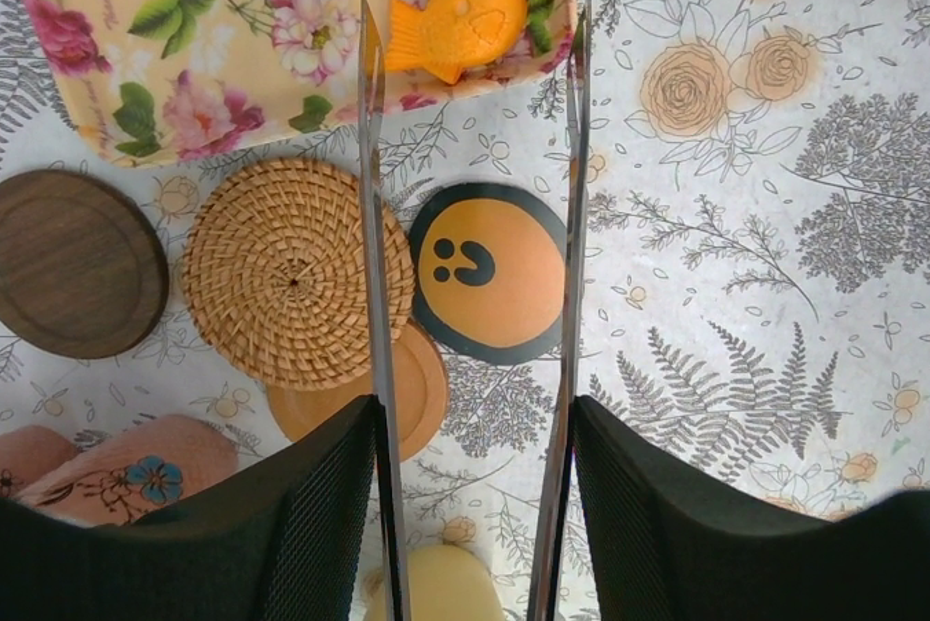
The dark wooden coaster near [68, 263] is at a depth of 272 mm.
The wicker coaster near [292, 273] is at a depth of 270 mm.
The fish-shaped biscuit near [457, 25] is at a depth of 232 mm.
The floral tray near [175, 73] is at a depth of 250 mm.
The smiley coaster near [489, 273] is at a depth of 281 mm.
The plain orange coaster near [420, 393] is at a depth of 294 mm.
